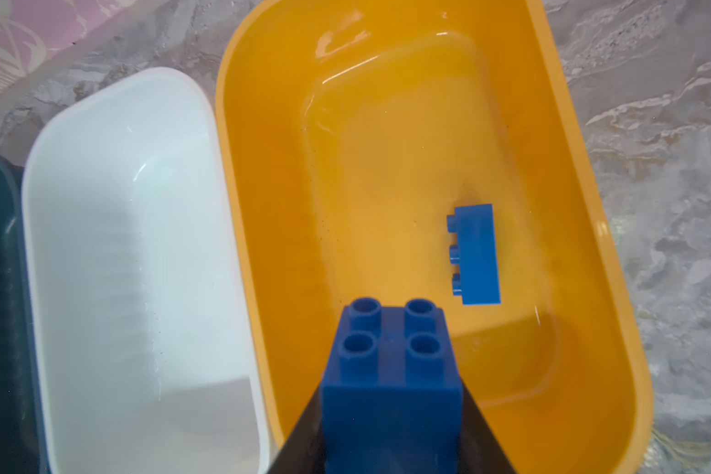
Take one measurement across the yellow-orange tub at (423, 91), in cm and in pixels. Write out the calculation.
Actual span ≈ 16.1 cm
Opposite edges: (241, 267), (601, 202)
Span in the image = √((601 - 241)² + (267 - 202)²) = 366 px
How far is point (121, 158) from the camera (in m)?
0.24
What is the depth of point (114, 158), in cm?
23.8
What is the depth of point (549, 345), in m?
0.17
